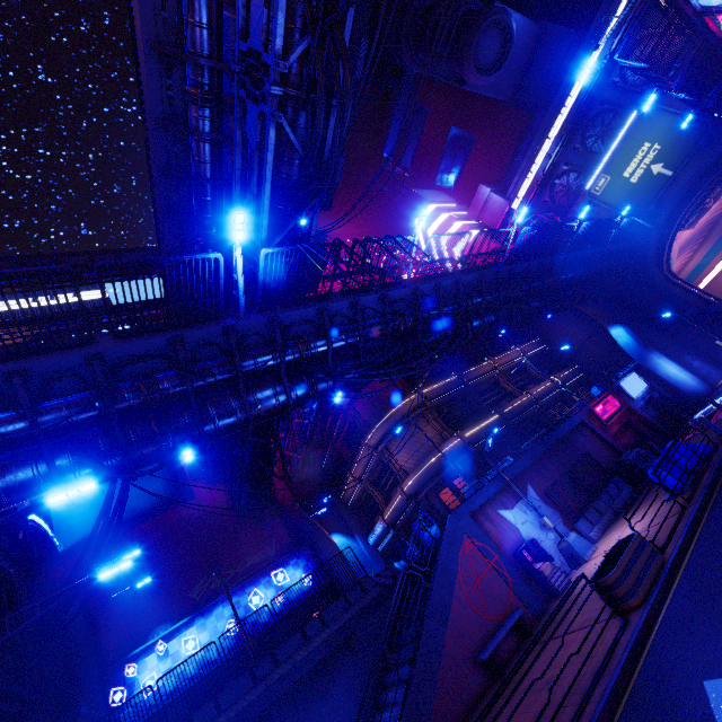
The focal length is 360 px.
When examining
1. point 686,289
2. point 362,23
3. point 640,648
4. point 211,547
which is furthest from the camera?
point 686,289

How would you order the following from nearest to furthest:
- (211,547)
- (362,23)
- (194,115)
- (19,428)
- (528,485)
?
(19,428), (194,115), (362,23), (528,485), (211,547)

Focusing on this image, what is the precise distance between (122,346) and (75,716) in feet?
50.3

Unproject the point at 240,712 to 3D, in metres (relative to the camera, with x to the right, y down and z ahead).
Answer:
(-4.78, 13.98, 14.36)

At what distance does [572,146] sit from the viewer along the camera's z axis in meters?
36.4

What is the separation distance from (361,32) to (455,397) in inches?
967

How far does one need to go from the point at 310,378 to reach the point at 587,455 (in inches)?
697

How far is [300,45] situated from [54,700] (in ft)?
76.9

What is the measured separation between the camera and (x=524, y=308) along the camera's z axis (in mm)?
22312

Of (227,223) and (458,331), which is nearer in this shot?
(227,223)

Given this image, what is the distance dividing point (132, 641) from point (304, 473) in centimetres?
1657

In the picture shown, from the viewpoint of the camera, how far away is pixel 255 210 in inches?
479

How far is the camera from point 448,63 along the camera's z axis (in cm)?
3866

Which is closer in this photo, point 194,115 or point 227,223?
point 194,115

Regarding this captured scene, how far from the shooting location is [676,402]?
27547 mm

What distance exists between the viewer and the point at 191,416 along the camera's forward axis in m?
11.0

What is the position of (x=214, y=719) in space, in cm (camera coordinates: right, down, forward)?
(-571, 1401, 1412)

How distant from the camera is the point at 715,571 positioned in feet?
26.4

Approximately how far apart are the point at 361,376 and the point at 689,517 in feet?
37.6

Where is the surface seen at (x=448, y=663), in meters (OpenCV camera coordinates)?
(2.88, 9.98, 11.90)

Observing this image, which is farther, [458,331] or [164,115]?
[458,331]

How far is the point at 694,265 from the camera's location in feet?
181

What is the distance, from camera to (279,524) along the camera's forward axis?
88.3 ft
